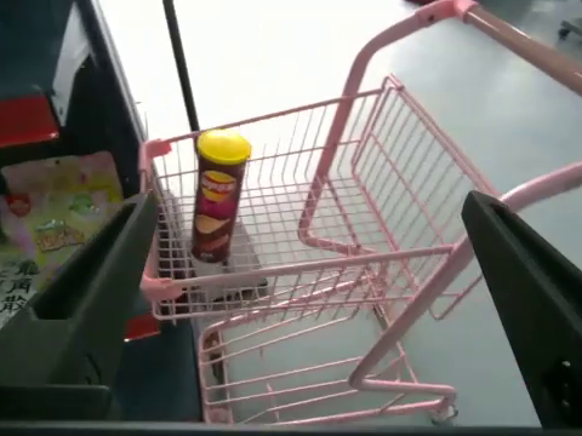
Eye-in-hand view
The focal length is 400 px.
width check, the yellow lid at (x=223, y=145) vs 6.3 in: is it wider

No.

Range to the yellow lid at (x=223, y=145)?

50.8 cm.

